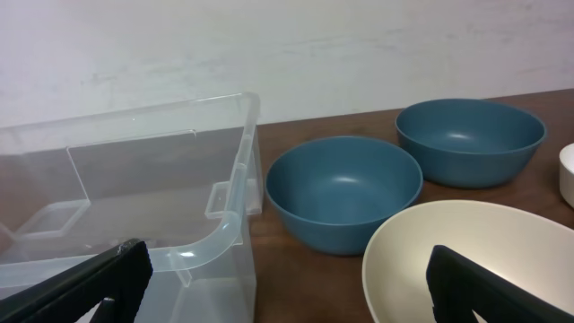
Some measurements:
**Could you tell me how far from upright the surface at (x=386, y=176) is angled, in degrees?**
Approximately 19°.

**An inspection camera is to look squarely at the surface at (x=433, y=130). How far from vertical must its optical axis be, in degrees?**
Approximately 67°.

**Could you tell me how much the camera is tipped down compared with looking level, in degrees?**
Approximately 31°.

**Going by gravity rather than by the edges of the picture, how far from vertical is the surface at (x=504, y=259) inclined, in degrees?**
Approximately 23°.

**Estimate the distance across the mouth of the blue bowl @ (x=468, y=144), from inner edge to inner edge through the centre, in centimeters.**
Approximately 16cm.

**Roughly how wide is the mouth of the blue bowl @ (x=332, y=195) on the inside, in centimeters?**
Approximately 16cm.

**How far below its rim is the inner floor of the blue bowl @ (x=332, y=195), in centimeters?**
Approximately 6cm.

